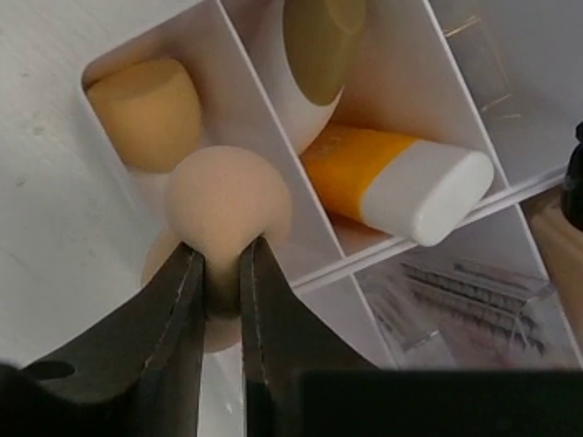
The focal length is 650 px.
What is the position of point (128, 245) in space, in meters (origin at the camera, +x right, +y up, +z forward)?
(-0.070, -0.012, 0.275)

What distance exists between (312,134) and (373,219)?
3.6cm

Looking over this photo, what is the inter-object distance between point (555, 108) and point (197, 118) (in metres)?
0.128

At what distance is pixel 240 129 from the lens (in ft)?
0.740

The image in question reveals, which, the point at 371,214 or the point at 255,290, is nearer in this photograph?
the point at 255,290

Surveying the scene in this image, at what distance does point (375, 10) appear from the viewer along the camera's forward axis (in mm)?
207

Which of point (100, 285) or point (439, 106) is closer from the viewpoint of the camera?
point (439, 106)

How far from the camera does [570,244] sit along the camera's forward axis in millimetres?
193

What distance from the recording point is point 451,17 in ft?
0.853

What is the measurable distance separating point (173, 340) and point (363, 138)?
146 millimetres

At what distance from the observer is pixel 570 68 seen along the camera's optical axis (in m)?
0.216

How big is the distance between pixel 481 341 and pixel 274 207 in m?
0.143

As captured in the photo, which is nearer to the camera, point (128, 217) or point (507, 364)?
point (507, 364)

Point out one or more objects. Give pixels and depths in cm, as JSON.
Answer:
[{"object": "darker orange sponge", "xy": [144, 111], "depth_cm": 22.4}, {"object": "orange tube", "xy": [393, 186], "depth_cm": 20.0}, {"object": "beige egg sponge", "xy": [227, 202], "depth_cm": 14.4}]

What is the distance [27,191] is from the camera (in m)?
0.259

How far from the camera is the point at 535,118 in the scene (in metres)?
0.238

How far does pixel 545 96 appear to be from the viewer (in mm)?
232

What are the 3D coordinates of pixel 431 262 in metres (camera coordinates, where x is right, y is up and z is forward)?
(0.054, -0.017, 0.259)
